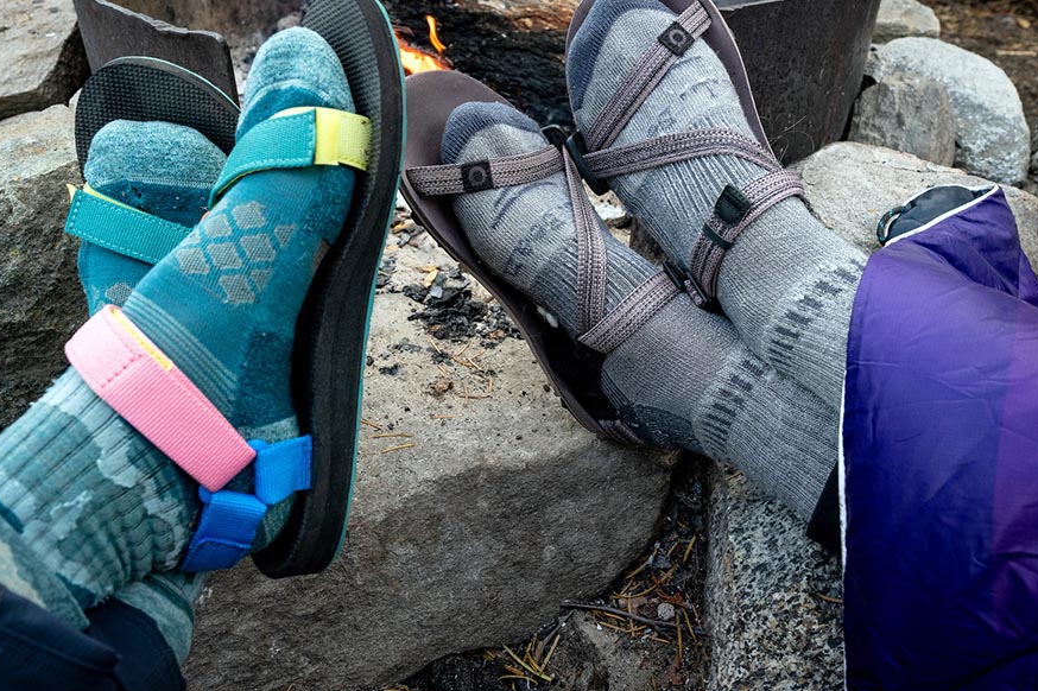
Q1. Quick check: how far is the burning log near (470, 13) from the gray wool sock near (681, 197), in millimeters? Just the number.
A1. 311

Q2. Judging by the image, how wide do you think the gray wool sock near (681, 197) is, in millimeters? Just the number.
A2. 73

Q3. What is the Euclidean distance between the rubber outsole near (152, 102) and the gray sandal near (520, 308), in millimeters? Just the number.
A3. 246

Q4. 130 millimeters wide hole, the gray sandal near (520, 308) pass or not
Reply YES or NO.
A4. YES

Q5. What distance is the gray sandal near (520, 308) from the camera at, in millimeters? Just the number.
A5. 643

